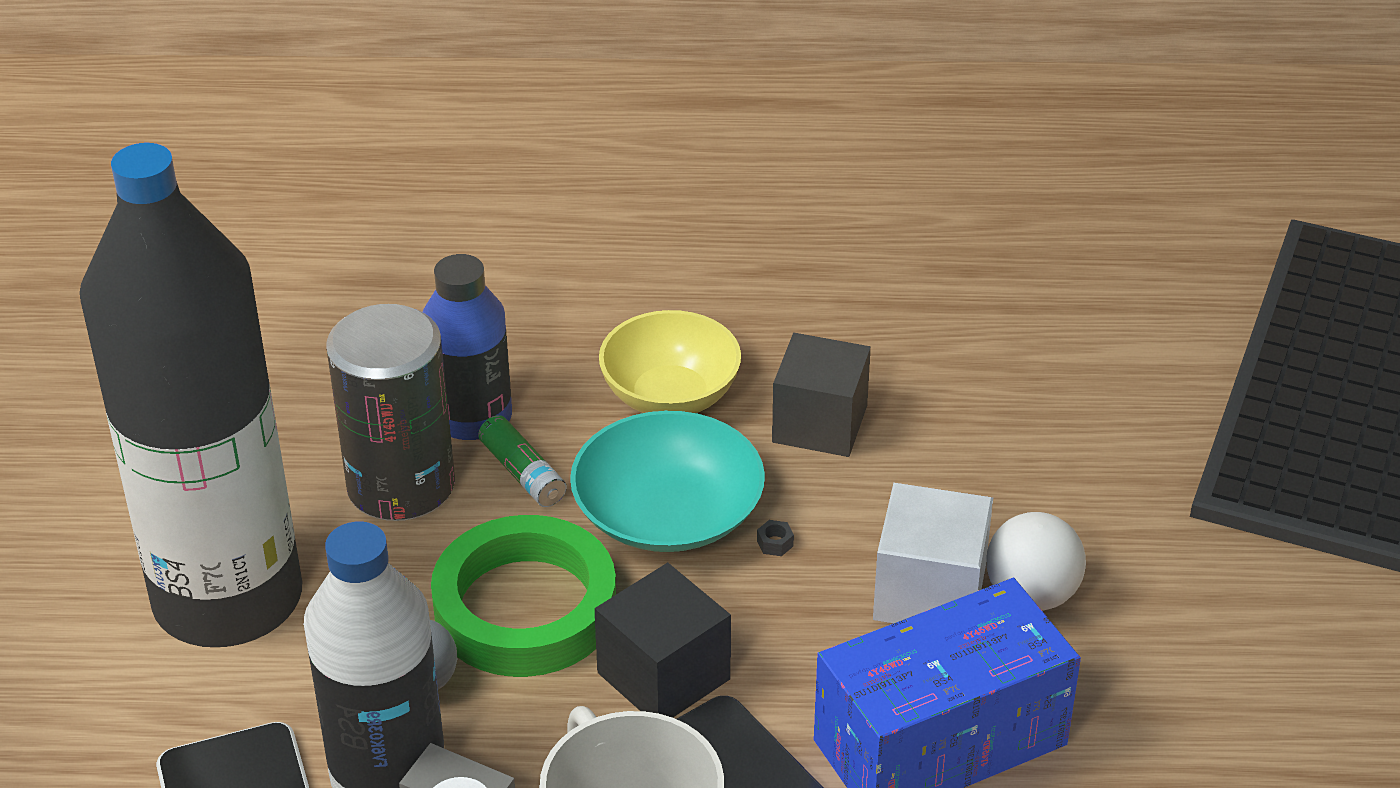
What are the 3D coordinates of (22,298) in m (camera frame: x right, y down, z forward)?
(-0.454, -0.064, 1.586)

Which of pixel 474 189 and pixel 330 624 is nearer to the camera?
pixel 330 624

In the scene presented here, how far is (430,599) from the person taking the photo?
1379mm

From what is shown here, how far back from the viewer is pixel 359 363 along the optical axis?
135.0 cm

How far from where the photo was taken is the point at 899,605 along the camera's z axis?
1351mm

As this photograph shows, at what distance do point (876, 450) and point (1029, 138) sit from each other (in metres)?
0.355

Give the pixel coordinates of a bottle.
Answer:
(371, 663)

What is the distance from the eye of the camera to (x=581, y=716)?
119.3 centimetres

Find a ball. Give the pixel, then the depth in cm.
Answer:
(1038, 557), 133.3 cm

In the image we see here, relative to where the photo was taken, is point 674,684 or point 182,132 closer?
point 674,684

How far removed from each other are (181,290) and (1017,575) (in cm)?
48.9

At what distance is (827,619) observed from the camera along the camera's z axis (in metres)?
1.366

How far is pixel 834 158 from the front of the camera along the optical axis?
5.582ft

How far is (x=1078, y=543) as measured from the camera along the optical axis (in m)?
1.348

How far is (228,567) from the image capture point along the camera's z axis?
4.303ft

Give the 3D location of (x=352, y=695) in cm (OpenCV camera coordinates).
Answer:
(-17.6, 15.3, 119.8)

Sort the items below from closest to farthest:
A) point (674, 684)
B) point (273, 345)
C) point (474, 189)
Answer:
1. point (674, 684)
2. point (273, 345)
3. point (474, 189)

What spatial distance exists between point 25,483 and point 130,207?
337 mm

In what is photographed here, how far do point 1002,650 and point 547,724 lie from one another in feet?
0.838
